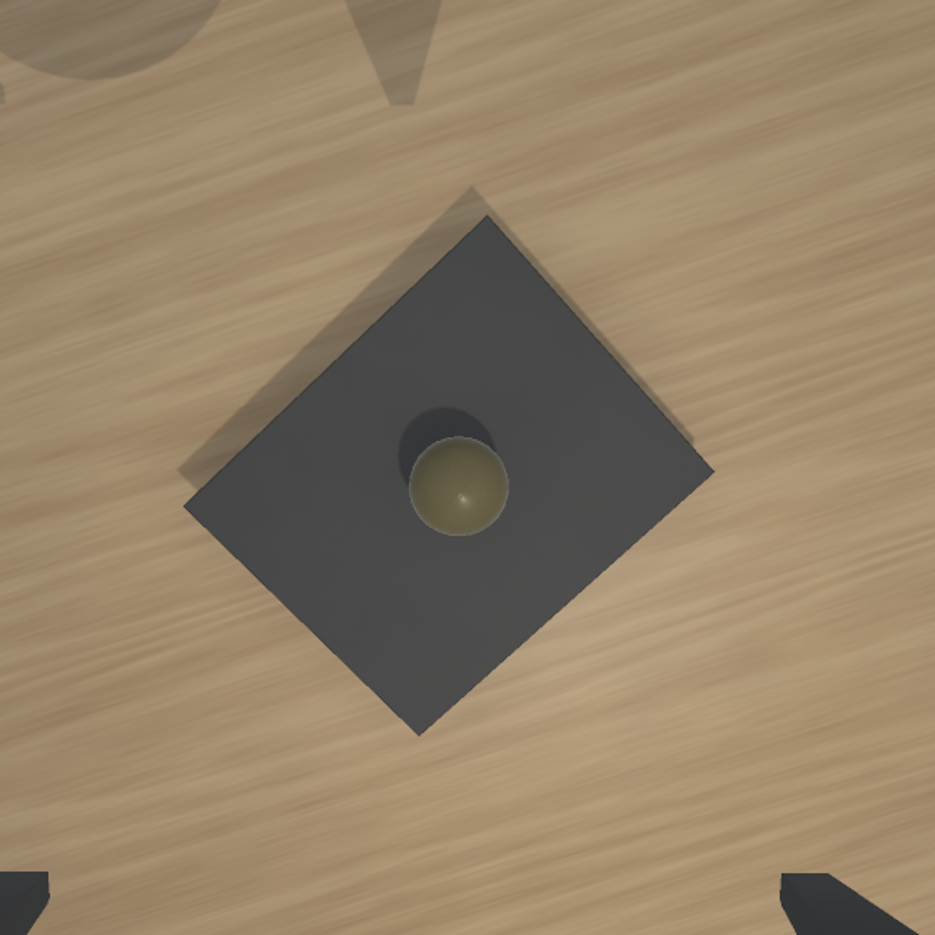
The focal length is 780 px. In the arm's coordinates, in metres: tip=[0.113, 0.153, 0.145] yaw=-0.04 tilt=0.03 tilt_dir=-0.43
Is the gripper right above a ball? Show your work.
Ball: at (458, 486)
Where the gripper would land: (430, 516)
Gap right in the image ≈ 0.011 m
Gap up in the image ≈ 0.013 m
Image right, in the arm's axes = (cos(yaw), sin(yaw)) = (cos(-0.04), sin(-0.04)) = (0.999, -0.040)
Image up, in the arm's axes = (-sin(yaw), cos(yaw)) = (0.040, 0.999)
Move = gap right × image right + gap up × image up = 0.011 × (0.999, -0.040) + 0.013 × (0.040, 0.999) = (0.012, 0.013) m
Target = tip + move = (0.113, 0.153) + (0.012, 0.013) = (0.125, 0.166) m
Distance to move = √(0.012² + 0.013²) = 0.018 m
Lined up (within 0.02 m)? 0.018 < 0.02, so yes
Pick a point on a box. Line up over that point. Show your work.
Box: at (364, 443)
Where the gripper would land: (430, 516)
Gap right in the image ≈ -0.030 m
Gap up in the image ≈ 0.026 m
Image right, in the arm's axes = (cos(yaw), sin(yaw)) = (cos(-0.04), sin(-0.04)) = (0.999, -0.040)
Image up, in the arm's axes = (-sin(yaw), cos(yaw)) = (0.040, 0.999)
Move = gap right × image right + gap up × image up = -0.030 × (0.999, -0.040) + 0.026 × (0.040, 0.999) = (-0.029, 0.027) m
Target = tip + move = (0.113, 0.153) + (-0.029, 0.027) = (0.084, 0.180) m
Distance to move = √((-0.029)² + 0.027²) = 0.040 m
Lined up to begin with (within 0.02 m)? 0.040 ≥ 0.02, so no
